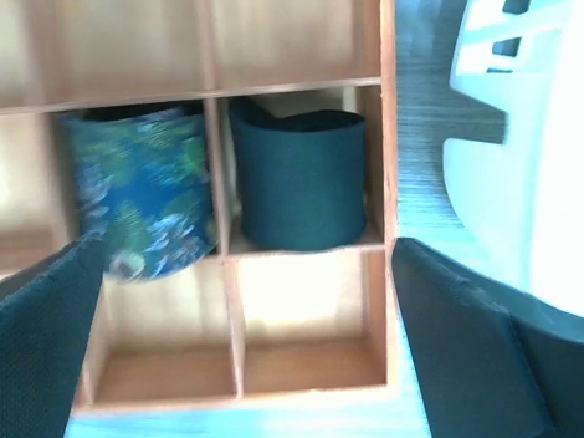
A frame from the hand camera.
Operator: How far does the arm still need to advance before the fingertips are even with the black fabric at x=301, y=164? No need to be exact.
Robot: Approximately 0.07 m
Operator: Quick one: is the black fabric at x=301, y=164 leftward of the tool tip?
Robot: No
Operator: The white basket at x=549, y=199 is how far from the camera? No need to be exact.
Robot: Approximately 0.13 m
